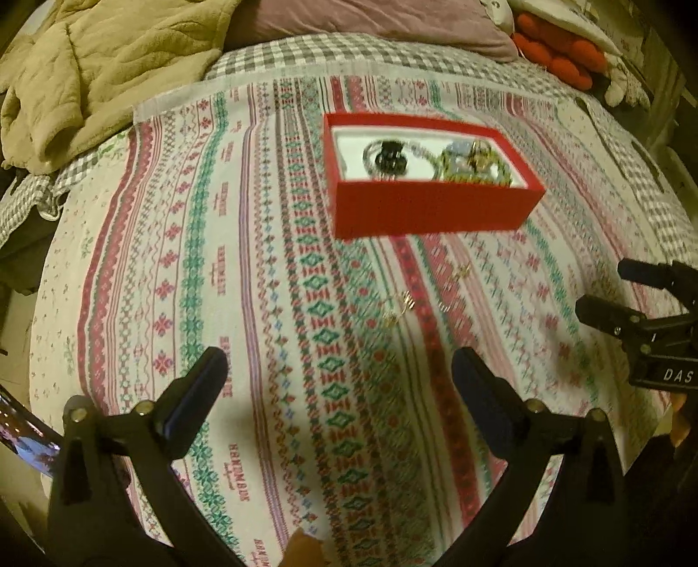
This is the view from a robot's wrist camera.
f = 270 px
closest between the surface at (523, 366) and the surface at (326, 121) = surface at (523, 366)
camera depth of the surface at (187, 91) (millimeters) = 265
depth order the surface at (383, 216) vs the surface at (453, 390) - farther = surface at (383, 216)
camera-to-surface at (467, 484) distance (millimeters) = 116
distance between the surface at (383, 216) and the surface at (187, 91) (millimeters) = 333
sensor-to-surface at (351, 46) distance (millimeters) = 331
